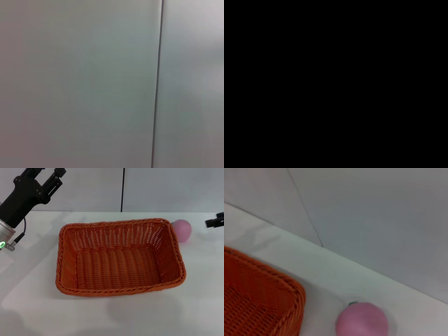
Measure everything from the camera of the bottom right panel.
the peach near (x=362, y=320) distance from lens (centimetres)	26.8
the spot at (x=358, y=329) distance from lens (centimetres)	26.5
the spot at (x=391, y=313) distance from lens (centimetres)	30.8
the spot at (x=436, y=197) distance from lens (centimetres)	19.1
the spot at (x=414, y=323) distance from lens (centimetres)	29.3
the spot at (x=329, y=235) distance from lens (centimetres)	36.9
